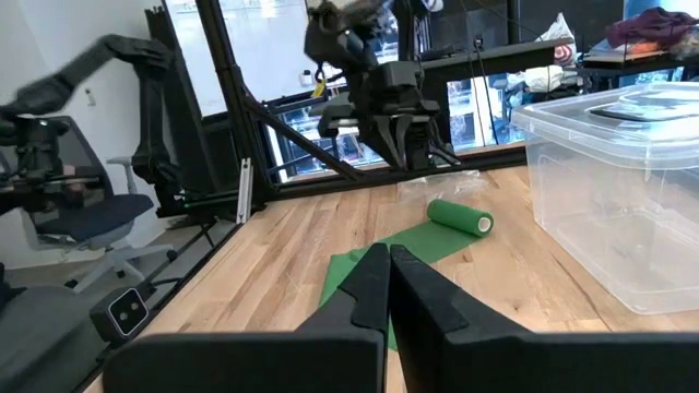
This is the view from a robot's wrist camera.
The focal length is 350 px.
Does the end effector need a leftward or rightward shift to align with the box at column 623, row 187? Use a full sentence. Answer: Aligning the TCP with the box at column 623, row 187 requires a shift to the right.
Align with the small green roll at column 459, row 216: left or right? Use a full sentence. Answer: With the gripper as reference, the small green roll at column 459, row 216 sits to the right.
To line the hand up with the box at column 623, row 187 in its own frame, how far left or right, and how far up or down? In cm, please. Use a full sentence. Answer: To line the gripper up with the box at column 623, row 187 in its own frame, it should move 21.2 cm right and 3.8 cm down.
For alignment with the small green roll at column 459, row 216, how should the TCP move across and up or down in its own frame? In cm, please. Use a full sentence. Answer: The alignment correction needed for the small green roll at column 459, row 216 in the gripper's frame is 13.2 cm right and 14.2 cm down.
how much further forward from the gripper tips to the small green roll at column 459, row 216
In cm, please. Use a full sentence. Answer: Along the gripper's pointing direction, the small green roll at column 459, row 216 lies ahead of the fingertips by 35.6 cm.
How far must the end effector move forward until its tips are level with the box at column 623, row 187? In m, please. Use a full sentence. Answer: Along the tool axis, the box at column 623, row 187 sits beyond the tool tip by 0.181 m.
